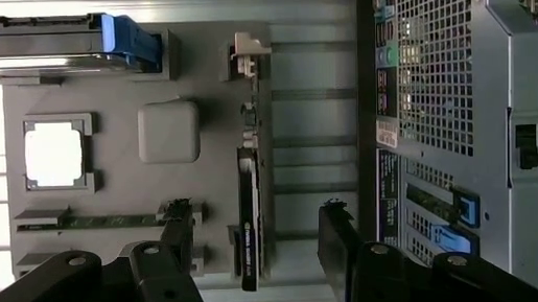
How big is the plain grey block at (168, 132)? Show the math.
Physical size ≈ 3.0 cm
Opposite edges: (167, 102), (170, 164)
Size in the image = √((170 − 167)² + (164 − 102)²) = 62 px
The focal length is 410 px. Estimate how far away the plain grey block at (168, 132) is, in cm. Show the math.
Distance from the camera = focal length × physical size ÷ size in the image = 410 × 3.0 ÷ 62 = 19.8 cm
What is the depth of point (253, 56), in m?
0.259
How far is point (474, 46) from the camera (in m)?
0.200
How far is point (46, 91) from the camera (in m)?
0.332
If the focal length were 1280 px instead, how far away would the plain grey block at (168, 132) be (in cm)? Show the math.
Distance from the camera = focal length × physical size ÷ size in the image = 1280 × 3.0 ÷ 62 = 61.9 cm
